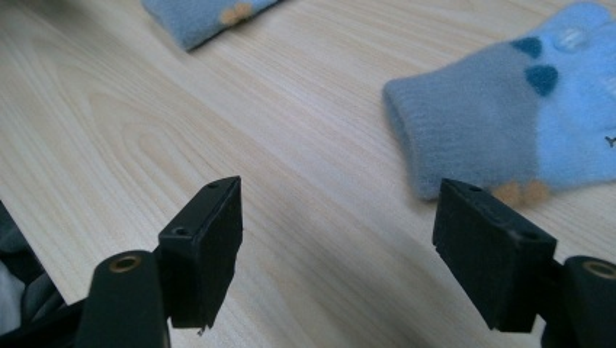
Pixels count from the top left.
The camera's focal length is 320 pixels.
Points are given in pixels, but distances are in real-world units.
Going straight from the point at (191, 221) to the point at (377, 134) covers 9.7 cm.
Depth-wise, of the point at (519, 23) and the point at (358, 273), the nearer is the point at (358, 273).
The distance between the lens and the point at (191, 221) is 7.1 cm.
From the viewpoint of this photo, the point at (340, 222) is 12.9 cm away.
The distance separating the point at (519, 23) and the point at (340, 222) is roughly 13.6 cm.
